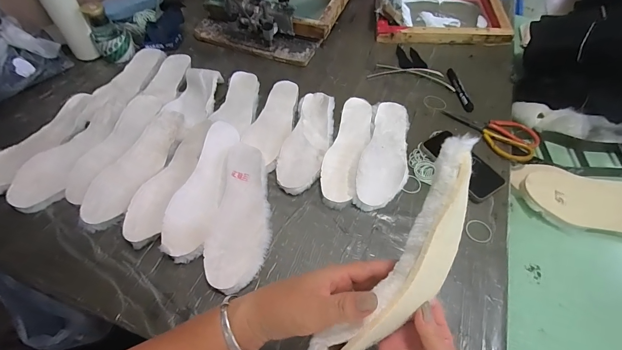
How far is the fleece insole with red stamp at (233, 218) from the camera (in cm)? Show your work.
Edges: (260, 151), (223, 293)
Real size ≈ 25.0 cm
Size in pixels = sqrt((260 - 223)^2 + (293 - 151)^2) = 147 px
Focal length ≈ 300 px
Depth = focal length * real size / size in pixels = 300 * 25.0 / 147 = 51.0 cm
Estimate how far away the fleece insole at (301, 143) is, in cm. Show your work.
Edges: (326, 94), (287, 193)
Real size ≈ 22.0 cm
Size in pixels = sqrt((326 - 287)^2 + (193 - 94)^2) = 106 px
Depth = focal length * real size / size in pixels = 300 * 22.0 / 106 = 62.3 cm
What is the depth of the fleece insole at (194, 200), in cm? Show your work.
Edges: (225, 122), (175, 263)
Real size ≈ 26.6 cm
Size in pixels = sqrt((225 - 175)^2 + (263 - 122)^2) = 150 px
Depth = focal length * real size / size in pixels = 300 * 26.6 / 150 = 53.2 cm
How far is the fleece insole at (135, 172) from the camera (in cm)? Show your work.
Edges: (181, 113), (84, 222)
Real size ≈ 27.5 cm
Size in pixels = sqrt((181 - 84)^2 + (222 - 113)^2) = 146 px
Depth = focal length * real size / size in pixels = 300 * 27.5 / 146 = 56.5 cm
